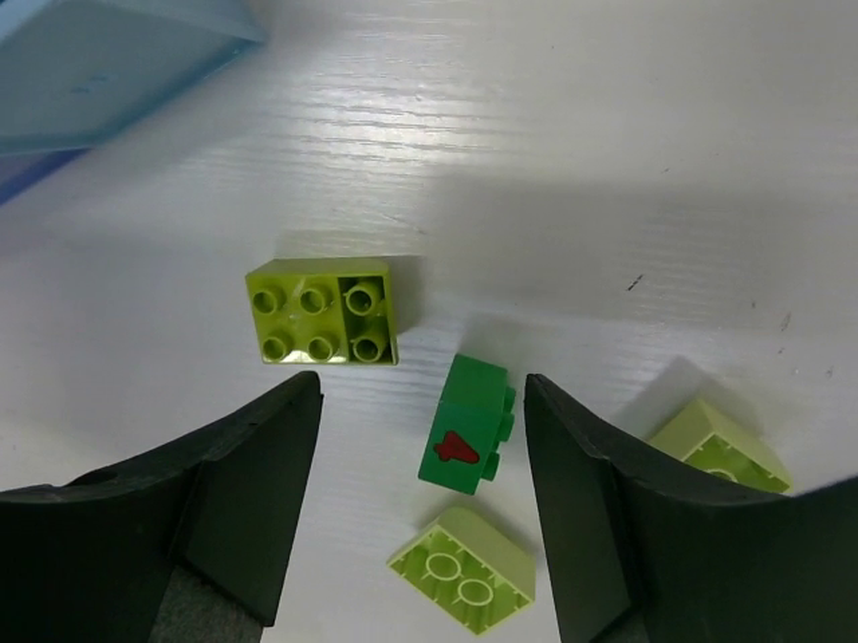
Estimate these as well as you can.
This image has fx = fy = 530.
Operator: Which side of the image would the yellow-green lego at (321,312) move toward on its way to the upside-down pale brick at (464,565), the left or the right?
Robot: Right.
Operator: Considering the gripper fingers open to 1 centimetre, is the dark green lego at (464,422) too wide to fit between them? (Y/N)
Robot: Y.
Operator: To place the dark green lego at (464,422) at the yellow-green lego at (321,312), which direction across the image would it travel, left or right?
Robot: Left.
